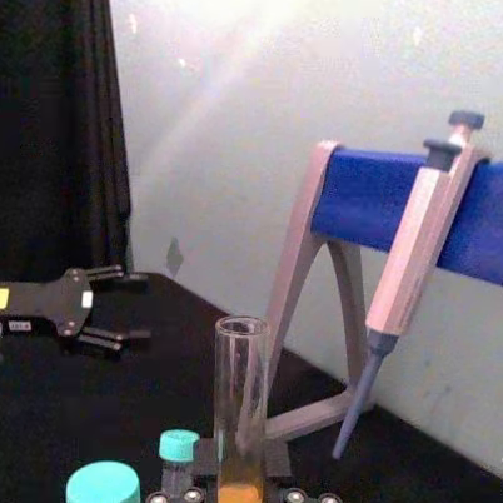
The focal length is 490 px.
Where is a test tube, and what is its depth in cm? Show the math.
Position in the image: (240, 335)
Endpoints: (214, 434), (264, 435)
Size in the image = sqrt((264 - 214)**2 + (435 - 434)**2) = 50 px
Real size ~ 1.5 cm
Distance = focal length * real size / size in the image = 490 * 1.5 / 50 = 14.7 cm
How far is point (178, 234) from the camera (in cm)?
88.0
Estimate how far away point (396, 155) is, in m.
0.344
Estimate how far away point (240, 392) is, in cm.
13.9
